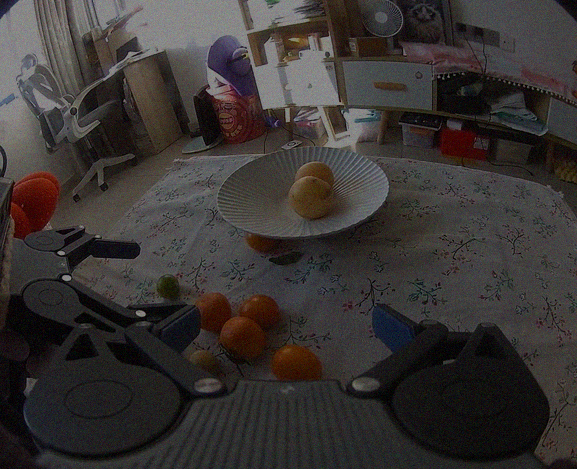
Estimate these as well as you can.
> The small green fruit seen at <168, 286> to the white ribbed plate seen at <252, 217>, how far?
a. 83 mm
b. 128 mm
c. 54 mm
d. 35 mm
b.
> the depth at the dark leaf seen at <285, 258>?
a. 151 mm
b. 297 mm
b.
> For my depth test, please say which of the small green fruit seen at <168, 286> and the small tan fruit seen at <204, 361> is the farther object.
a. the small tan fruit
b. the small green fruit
b.
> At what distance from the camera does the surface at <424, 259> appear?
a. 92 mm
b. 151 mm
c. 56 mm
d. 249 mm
d.
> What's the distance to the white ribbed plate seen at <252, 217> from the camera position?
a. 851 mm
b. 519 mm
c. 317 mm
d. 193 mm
c.
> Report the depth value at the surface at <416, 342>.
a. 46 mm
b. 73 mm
b.
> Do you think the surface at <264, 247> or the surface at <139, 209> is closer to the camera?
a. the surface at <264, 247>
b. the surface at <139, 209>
a.
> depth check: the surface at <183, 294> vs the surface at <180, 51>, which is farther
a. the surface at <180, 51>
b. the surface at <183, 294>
a.
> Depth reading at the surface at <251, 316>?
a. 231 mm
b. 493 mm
a.
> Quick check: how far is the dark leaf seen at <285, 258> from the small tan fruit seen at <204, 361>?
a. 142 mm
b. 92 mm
a.
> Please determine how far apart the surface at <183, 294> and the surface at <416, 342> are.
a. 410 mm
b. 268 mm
b.
